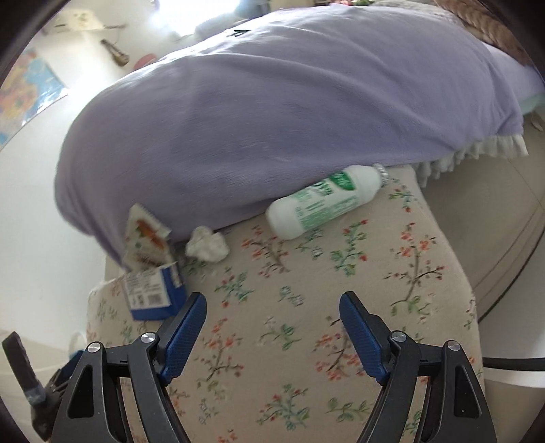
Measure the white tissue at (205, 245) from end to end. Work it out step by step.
Physical size ≈ 4.4 cm
Endpoints: (190, 238), (227, 255)
Size in the image = √((227 - 190)² + (255 - 238)²) = 41 px
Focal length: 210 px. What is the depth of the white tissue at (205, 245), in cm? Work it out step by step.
Distance = focal length × physical size / size in the image = 210 × 4.4 / 41 = 22.5 cm
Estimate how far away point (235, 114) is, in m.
0.164
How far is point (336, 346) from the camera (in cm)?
15.1
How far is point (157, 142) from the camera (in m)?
0.161
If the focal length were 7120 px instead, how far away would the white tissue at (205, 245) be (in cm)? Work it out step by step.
Distance = focal length × physical size / size in the image = 7120 × 4.4 / 41 = 764.1 cm
